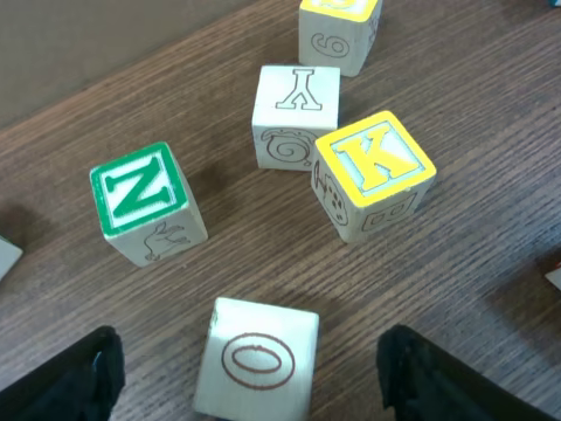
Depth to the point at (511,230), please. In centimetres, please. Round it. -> 15
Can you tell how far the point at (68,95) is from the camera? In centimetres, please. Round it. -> 19
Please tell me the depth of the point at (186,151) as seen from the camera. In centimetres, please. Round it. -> 17
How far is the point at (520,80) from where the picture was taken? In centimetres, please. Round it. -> 18
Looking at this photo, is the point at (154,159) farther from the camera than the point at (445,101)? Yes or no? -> No.
